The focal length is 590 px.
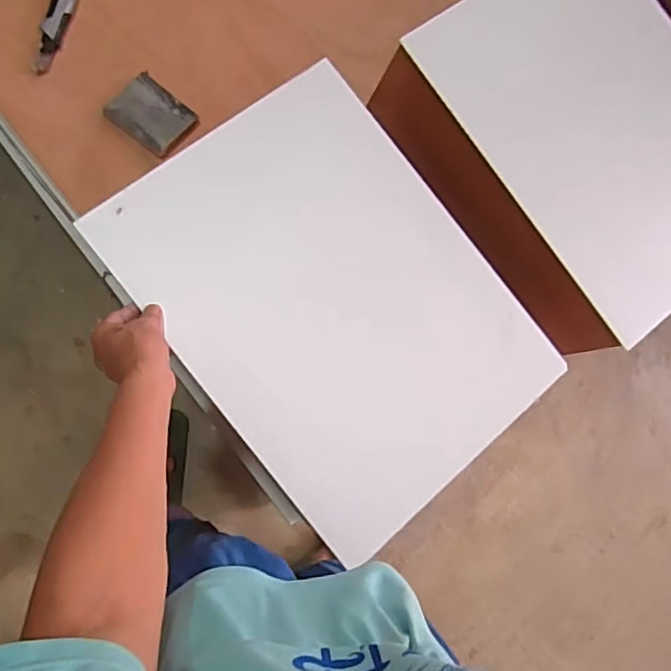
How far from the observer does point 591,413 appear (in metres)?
1.511

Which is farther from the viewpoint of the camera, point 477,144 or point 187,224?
point 477,144

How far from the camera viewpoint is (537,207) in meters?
0.794

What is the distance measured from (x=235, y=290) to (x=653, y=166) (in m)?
0.607

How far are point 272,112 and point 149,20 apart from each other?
1.187 ft

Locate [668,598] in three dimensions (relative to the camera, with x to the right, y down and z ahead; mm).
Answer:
(810, 641, 1466)

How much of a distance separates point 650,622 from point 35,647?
157.1 cm

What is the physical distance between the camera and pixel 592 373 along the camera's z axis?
1.511m

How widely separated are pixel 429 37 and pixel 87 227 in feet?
1.578

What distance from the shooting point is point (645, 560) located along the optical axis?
1.461 metres

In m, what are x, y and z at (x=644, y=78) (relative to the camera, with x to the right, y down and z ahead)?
(0.420, -0.350, 0.818)

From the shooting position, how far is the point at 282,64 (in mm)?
950

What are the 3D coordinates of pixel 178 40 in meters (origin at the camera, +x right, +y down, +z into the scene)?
(-0.240, -0.449, 0.892)

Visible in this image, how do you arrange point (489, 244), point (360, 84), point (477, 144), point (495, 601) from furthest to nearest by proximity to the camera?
1. point (495, 601)
2. point (360, 84)
3. point (489, 244)
4. point (477, 144)

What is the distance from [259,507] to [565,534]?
766mm

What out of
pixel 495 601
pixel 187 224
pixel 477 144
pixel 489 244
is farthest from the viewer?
pixel 495 601

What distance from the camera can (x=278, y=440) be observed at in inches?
25.33

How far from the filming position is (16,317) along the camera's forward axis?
121.3 cm

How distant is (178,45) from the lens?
0.889m

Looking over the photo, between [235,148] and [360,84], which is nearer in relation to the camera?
[235,148]

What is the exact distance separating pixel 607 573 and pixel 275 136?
4.327 ft

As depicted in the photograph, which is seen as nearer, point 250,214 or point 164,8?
point 250,214

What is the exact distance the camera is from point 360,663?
1.195ft
